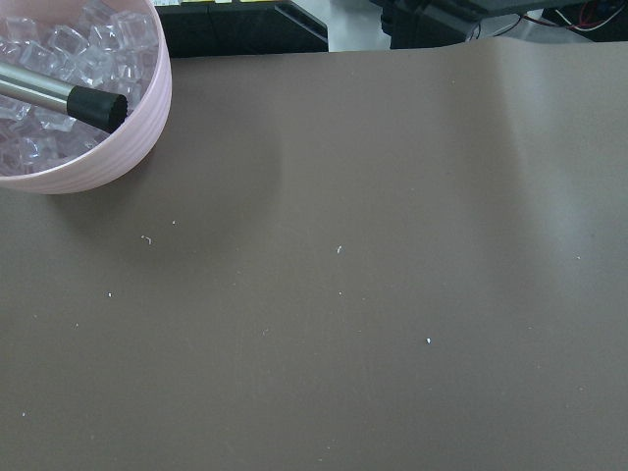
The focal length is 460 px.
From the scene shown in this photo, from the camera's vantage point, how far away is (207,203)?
40.6cm

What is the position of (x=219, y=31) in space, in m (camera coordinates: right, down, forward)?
(-0.090, -0.196, 0.433)

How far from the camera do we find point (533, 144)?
15.80 inches

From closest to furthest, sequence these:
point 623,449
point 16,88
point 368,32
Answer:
point 623,449
point 16,88
point 368,32

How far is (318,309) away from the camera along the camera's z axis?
1.207 ft

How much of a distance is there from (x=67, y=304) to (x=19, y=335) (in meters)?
0.04

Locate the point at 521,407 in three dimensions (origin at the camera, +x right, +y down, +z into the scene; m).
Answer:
(0.151, 0.124, 0.333)

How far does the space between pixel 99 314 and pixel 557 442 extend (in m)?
0.37

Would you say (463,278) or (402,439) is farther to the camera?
(463,278)

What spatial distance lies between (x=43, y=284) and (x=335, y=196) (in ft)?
0.86

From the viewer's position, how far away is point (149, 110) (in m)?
0.34

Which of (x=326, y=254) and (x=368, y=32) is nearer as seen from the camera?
(x=326, y=254)

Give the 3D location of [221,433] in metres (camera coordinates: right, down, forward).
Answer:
(-0.070, 0.147, 0.343)

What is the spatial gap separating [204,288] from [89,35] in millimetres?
239

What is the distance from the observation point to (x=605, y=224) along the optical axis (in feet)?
1.22

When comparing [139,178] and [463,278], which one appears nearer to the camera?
[463,278]

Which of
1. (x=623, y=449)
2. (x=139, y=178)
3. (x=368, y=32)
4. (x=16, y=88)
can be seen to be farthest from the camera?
(x=368, y=32)

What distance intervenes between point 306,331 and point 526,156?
0.24m

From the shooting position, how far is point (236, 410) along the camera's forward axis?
0.35 meters

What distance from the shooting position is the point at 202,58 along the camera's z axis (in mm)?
460

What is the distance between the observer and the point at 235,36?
43.7cm

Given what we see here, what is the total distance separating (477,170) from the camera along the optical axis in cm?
39.7

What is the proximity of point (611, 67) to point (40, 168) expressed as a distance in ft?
1.67
